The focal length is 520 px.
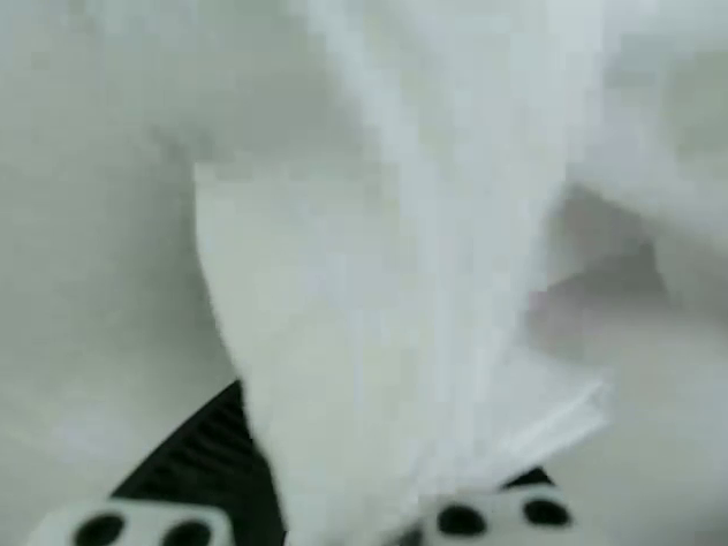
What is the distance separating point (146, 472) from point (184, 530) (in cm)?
1.9

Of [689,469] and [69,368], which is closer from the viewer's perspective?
[69,368]

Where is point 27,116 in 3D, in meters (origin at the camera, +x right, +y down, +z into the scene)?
(-0.058, -0.027, 0.090)

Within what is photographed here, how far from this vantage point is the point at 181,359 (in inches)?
4.89

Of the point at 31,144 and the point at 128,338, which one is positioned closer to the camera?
the point at 31,144

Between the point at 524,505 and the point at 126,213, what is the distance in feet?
0.30

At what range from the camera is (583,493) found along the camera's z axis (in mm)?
163

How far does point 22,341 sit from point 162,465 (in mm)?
48

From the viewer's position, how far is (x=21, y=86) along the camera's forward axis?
8.7 centimetres

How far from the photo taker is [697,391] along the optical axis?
137 millimetres

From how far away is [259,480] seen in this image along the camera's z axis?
0.346 ft

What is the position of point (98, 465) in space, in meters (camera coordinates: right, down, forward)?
(-0.075, 0.054, 0.147)

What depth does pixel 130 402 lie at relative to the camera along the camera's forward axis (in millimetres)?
132

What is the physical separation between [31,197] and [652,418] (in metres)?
0.16

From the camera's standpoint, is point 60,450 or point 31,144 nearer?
point 31,144

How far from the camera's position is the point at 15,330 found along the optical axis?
0.387 feet

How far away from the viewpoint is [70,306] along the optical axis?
0.11 meters
